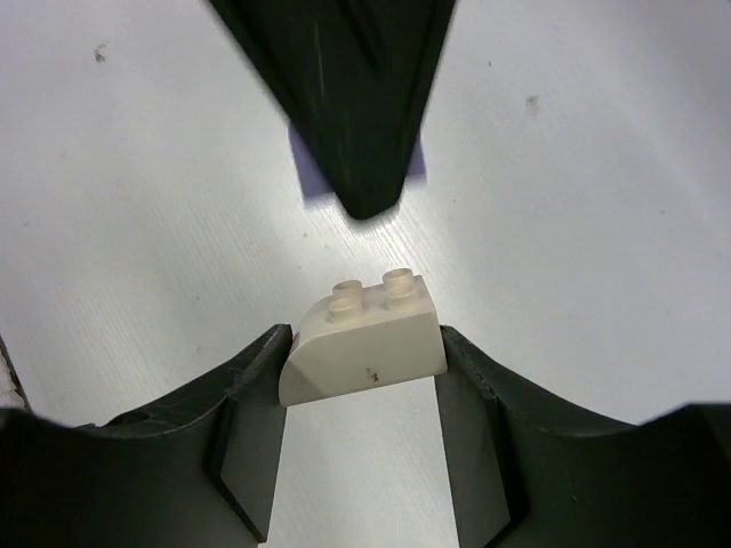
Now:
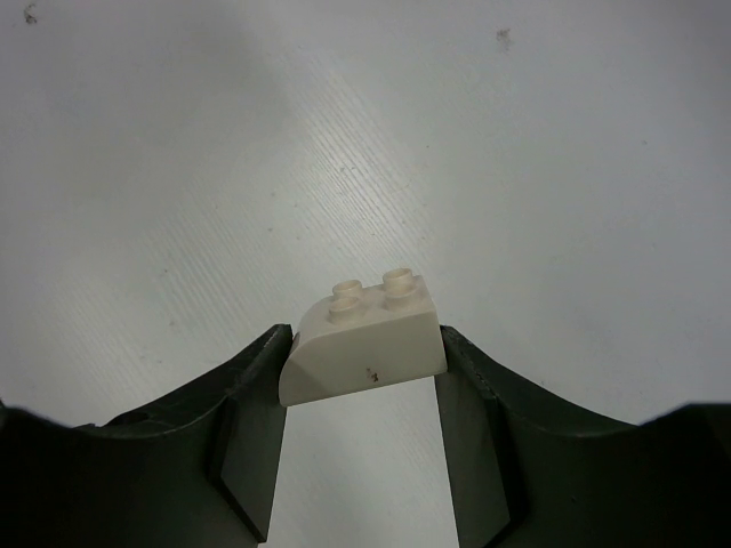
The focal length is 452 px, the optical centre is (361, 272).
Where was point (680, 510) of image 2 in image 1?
on the gripper
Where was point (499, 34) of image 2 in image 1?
[529, 101]
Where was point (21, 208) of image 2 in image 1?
[70, 228]
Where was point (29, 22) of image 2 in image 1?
[98, 60]
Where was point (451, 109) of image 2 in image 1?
[479, 166]
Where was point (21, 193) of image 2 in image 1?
[72, 214]
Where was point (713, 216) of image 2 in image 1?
[726, 288]
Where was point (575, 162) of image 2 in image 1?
[594, 226]
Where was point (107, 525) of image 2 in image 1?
on the gripper
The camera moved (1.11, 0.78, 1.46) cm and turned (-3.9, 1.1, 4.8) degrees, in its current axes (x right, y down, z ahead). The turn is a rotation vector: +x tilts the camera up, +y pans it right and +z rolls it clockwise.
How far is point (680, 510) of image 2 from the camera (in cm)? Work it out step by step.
Same point in image 1: it moves with the camera, so can't triangulate
Depth by eye ≈ 3.8 cm
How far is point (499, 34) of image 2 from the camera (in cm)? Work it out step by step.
Same point in image 1: (529, 101)
Lens distortion: small
Corrected for the turn = (529, 101) rotated by (3.9, -1.1, -4.8) degrees = (508, 53)
Shift in y = 53 - 34 = 19 px
Pixels from centre = 53 - 272 = -219 px
Depth = (focal length * move down - pixels from centre * move ahead) / shift = (452 * 0.78 - (-219) * 1.46) / 19 = (352.56 - (-319.74)) / 19 = 672.3 / 19 = 35.4 cm
